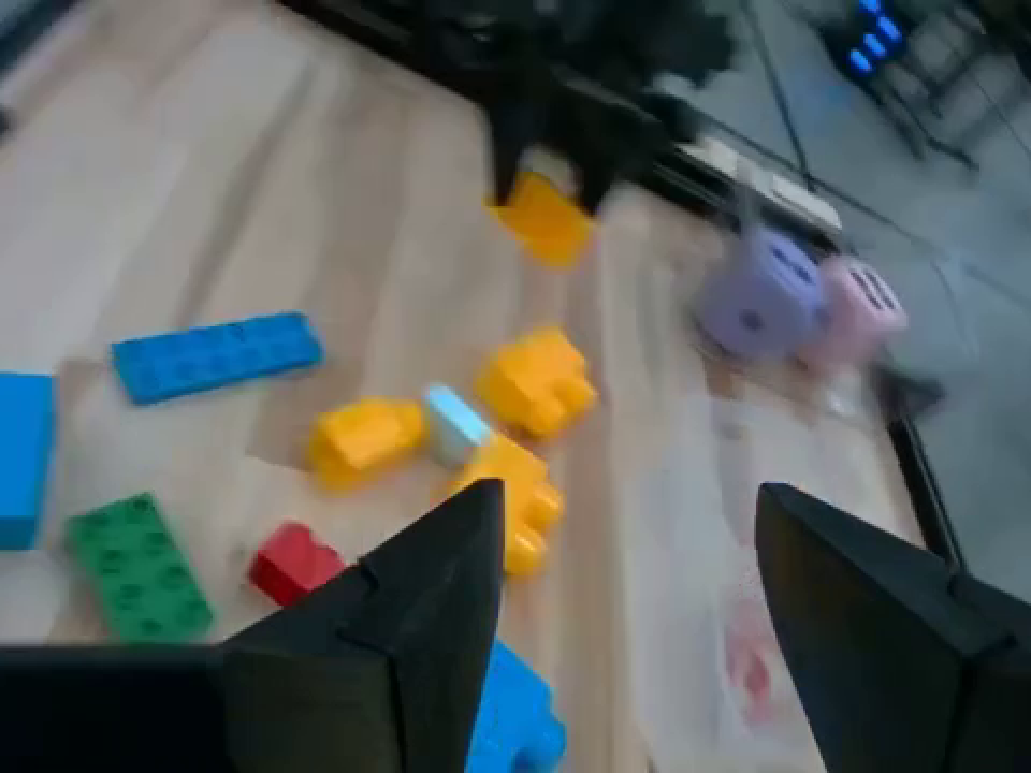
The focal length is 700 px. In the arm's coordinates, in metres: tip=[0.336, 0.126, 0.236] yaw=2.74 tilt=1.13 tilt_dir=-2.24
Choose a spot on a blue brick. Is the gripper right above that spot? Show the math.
Blue brick: pixel (207, 357)
Spot straight below the gripper: below the image
Gap right in the image ≈ -0.090 m
Gap up in the image ≈ 0.181 m
Image right, in the arm's axes = (cos(yaw), sin(yaw)) = (cos(2.74), sin(2.74)) = (-0.920, 0.391)
Image up, in the arm's axes = (-sin(yaw), cos(yaw)) = (-0.391, -0.920)
Move = gap right × image right + gap up × image up = -0.090 × (-0.920, 0.391) + 0.181 × (-0.391, -0.920) = (0.012, -0.202) m
New position = tip + move = (0.336, 0.126) + (0.012, -0.202) = (0.348, -0.076) m
Distance to move = √(0.012² + (-0.202)²) = 0.202 m
Lined up (within 0.02 m)? 0.202 ≥ 0.02, so no
